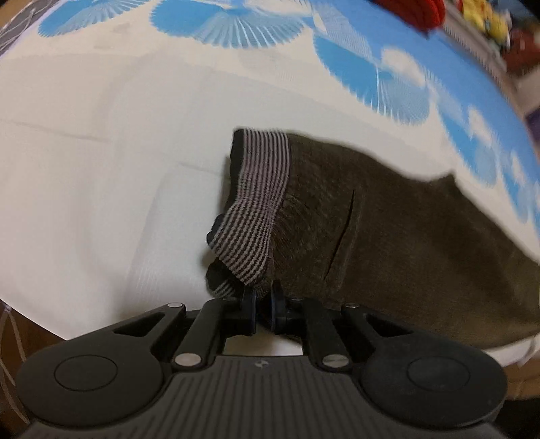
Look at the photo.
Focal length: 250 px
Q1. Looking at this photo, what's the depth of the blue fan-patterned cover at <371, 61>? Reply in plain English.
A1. Its depth is about 37.4 centimetres.

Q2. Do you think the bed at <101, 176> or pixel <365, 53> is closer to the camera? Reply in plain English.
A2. I'd say the bed at <101, 176>.

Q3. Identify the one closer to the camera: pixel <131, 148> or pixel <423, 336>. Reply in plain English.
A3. That's pixel <423, 336>.

